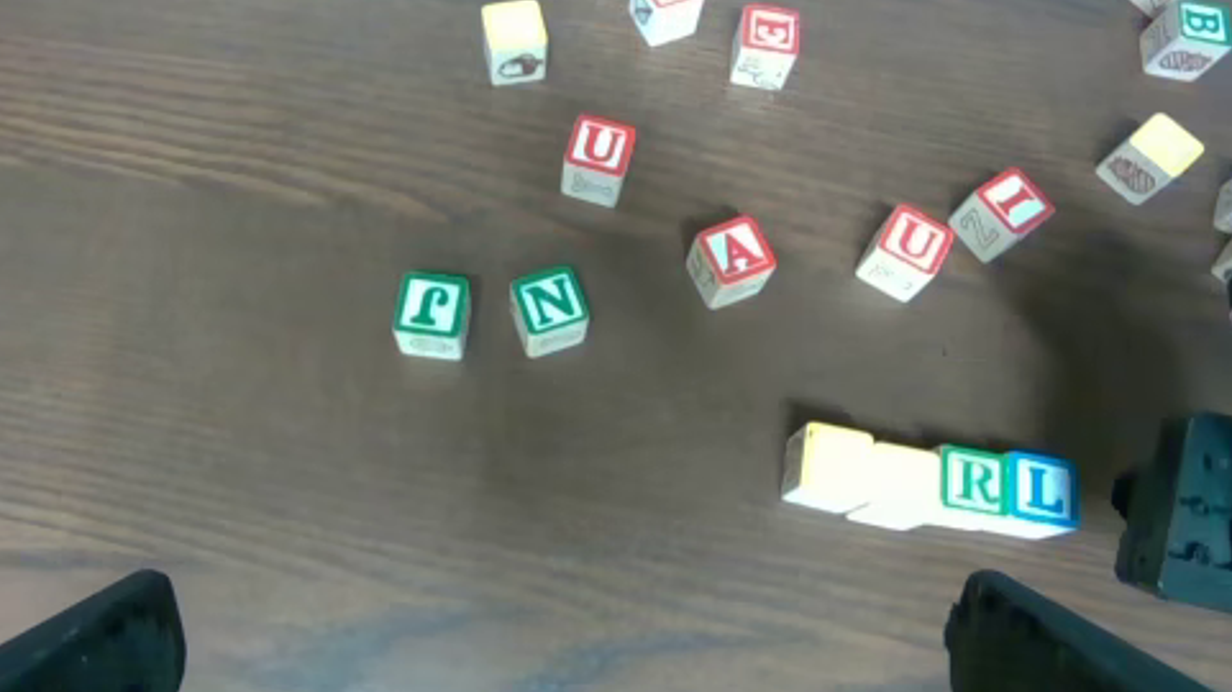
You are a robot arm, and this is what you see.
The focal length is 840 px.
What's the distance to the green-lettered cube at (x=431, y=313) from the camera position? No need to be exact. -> 37 cm.
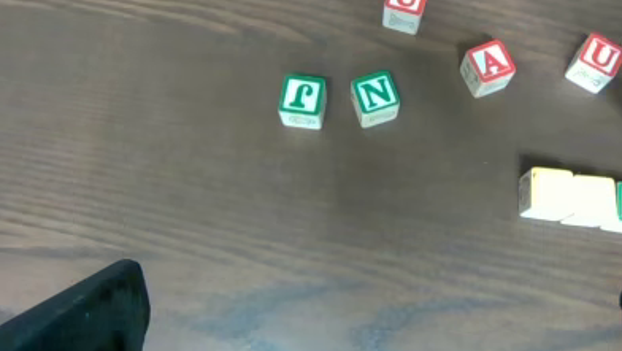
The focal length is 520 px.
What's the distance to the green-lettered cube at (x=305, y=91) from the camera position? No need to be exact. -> 38 cm.
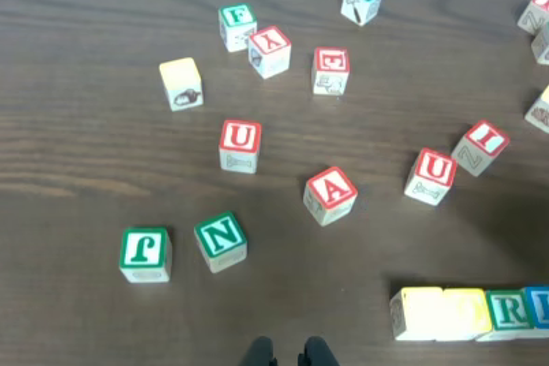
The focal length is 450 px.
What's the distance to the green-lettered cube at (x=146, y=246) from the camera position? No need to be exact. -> 31 cm.
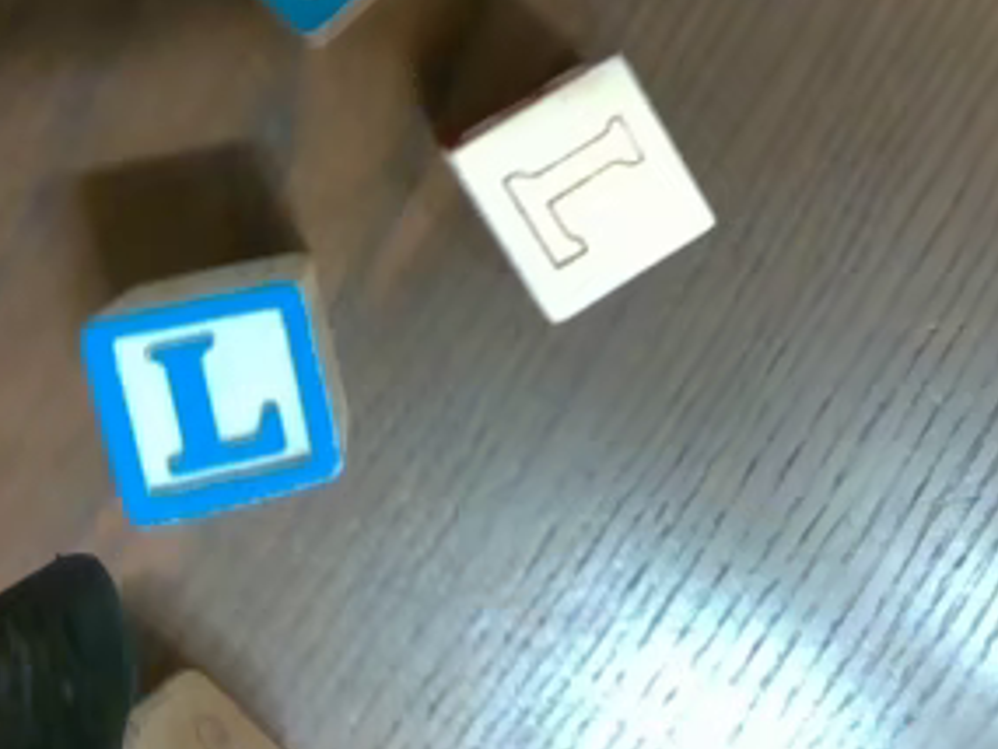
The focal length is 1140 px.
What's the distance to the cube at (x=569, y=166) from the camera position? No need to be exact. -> 17 cm.
